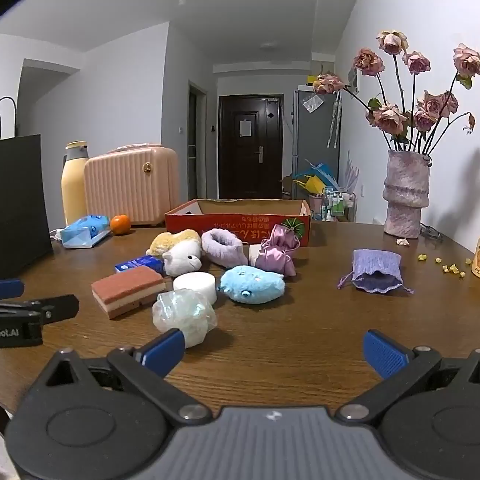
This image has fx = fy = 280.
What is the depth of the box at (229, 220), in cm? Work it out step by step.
Actual size ≈ 32.0 cm
Opposite edges: (165, 218), (310, 223)
Size in the image = √((310 − 165)² + (223 − 218)²) = 145 px
Depth = focal length × actual size ÷ size in the image = 280 × 32.0 ÷ 145 = 61.8 cm
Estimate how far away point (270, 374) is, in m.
0.24
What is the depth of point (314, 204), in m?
2.82
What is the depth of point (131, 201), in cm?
71.4
